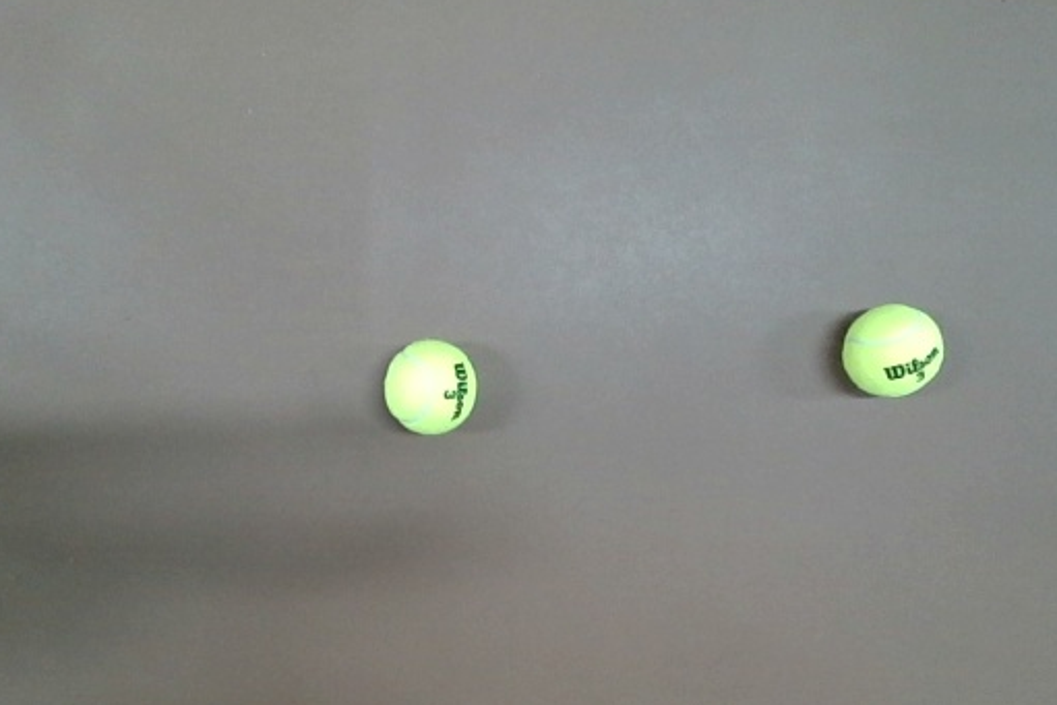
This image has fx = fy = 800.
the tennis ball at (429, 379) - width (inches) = 2.5
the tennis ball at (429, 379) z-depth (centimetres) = 55.7
